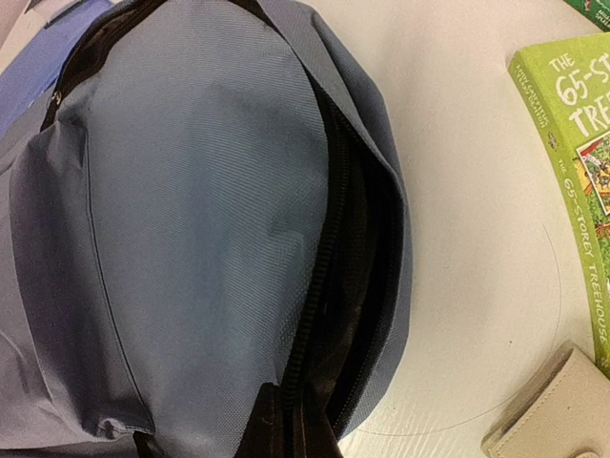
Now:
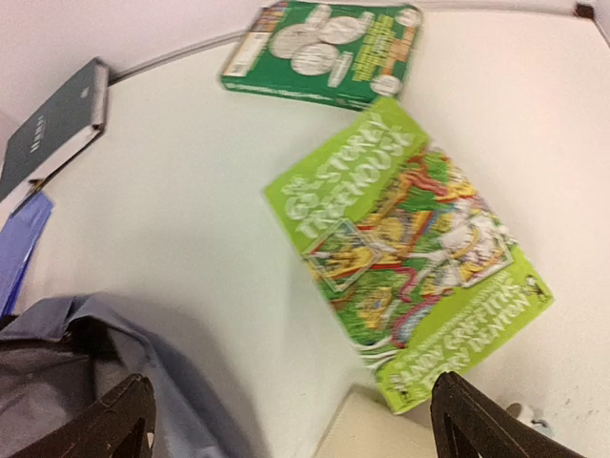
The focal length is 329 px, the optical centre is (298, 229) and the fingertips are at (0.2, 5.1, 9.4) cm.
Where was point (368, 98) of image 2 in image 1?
out of view
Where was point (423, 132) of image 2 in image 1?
out of view
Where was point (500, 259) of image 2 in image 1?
out of view
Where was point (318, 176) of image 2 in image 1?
[591, 68]
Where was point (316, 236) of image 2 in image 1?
[588, 134]
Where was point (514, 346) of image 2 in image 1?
out of view
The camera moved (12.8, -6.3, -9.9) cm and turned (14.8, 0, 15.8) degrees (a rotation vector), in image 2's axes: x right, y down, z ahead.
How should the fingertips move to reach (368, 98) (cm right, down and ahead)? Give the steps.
Same point in image 1: out of view, so can't triangulate
Depth ≈ 26.2 cm
Right of the camera ≈ 6.0 cm
Down from the camera ≈ -11.2 cm
From the fingertips = (right, down, depth) − fingertips = (6.0, -11.2, 26.2) − (0.2, 5.1, 9.4) = (5.8, -16.3, 16.8) cm
Is that point where the fingertips would close? no
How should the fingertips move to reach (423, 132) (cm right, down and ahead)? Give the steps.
Same point in image 1: out of view, so can't triangulate
Depth ≈ 22.2 cm
Right of the camera ≈ 9.2 cm
Down from the camera ≈ -7.1 cm
From the fingertips = (right, down, depth) − fingertips = (9.2, -7.1, 22.2) − (0.2, 5.1, 9.4) = (9.0, -12.2, 12.8) cm
Is that point where the fingertips would close? no
